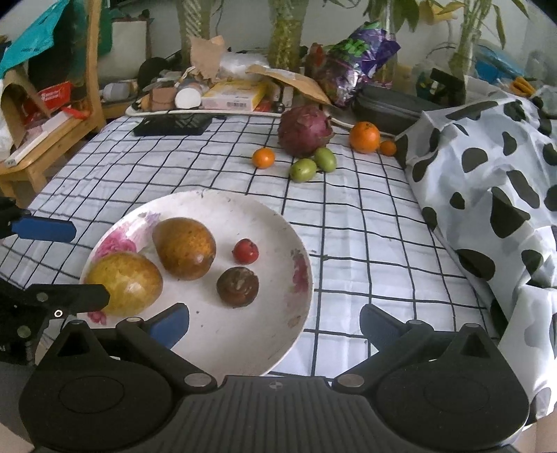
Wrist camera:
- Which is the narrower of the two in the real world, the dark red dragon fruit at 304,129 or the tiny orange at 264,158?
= tiny orange
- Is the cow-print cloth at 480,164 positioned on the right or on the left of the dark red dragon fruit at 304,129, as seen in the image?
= right
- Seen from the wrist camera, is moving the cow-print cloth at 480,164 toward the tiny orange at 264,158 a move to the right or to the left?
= left
